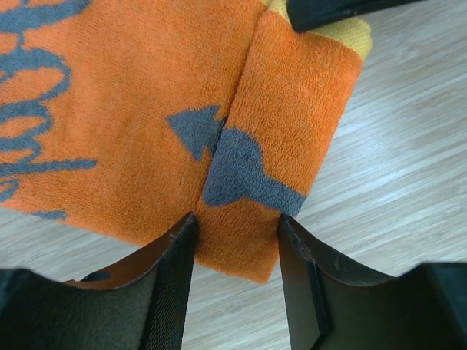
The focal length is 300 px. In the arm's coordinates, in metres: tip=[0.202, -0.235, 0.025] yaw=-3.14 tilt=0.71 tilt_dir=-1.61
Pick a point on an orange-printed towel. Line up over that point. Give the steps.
Orange-printed towel: at (149, 111)
Going straight down, the gripper lands at: (239, 222)
Offset right in the image ~ -0.042 m
Offset up in the image ~ 0.054 m
Image right, in the arm's axes = (cos(yaw), sin(yaw)) = (cos(-3.14), sin(-3.14)) = (-1.000, -0.002)
Image up, in the arm's axes = (-sin(yaw), cos(yaw)) = (0.002, -1.000)
Move = offset right * image right + offset up * image up = -0.042 * (-1.000, -0.002) + 0.054 * (0.002, -1.000) = (0.042, -0.054) m
Target = tip + move = (0.202, -0.235) + (0.042, -0.054) = (0.244, -0.289) m
Distance to move = sqrt(0.042**2 + (-0.054)**2) = 0.068 m
Lined up to begin with (within 0.02 m)? 0.068 >= 0.02, so no
